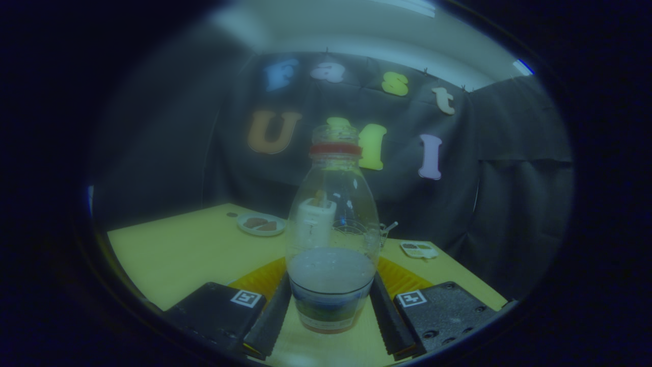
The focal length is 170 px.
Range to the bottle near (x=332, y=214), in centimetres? 9
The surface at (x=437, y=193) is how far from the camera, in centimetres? 84
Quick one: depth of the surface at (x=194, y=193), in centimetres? 77
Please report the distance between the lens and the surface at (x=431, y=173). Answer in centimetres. 84
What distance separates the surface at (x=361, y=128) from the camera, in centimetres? 85
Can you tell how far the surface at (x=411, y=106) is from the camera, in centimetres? 84
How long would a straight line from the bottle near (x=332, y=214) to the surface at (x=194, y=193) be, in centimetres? 108
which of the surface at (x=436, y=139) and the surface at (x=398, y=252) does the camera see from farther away surface at (x=436, y=139)
